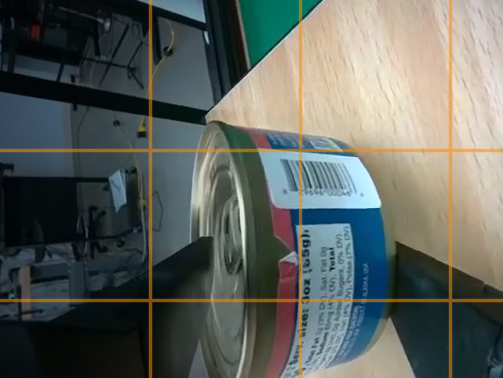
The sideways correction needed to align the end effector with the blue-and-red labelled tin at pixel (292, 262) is 0.4 cm left.
